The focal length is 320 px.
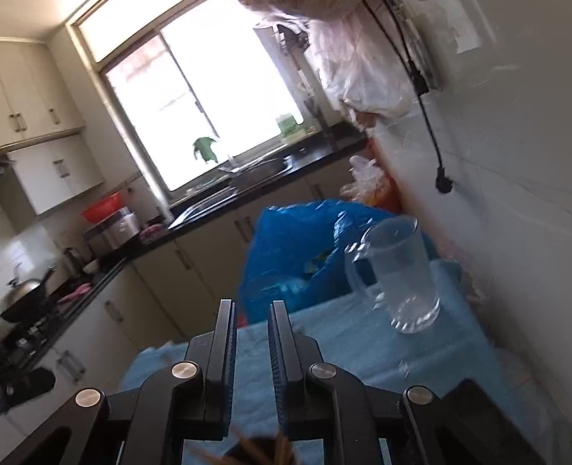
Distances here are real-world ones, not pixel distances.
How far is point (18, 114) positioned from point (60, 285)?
3.683ft

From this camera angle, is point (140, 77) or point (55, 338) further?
point (140, 77)

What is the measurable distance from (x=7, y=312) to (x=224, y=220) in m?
1.187

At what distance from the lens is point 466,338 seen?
13.80 inches

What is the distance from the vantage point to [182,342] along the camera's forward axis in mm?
1818

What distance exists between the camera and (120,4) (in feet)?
5.275

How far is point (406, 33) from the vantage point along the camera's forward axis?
0.399 metres

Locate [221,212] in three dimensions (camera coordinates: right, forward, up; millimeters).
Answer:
(-314, 1507, 98)

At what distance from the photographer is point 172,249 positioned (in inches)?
62.97

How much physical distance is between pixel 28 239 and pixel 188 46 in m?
1.653

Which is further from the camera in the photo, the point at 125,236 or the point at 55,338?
the point at 125,236

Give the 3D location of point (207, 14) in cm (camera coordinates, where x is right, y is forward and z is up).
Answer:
(-47.6, 166.9, 145.7)

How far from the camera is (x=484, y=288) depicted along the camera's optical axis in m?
0.584

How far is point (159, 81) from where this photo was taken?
186.5 centimetres

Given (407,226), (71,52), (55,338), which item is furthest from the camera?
(71,52)

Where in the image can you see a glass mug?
(402,278)

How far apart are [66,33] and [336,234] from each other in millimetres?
2478

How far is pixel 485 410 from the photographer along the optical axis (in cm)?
24.2
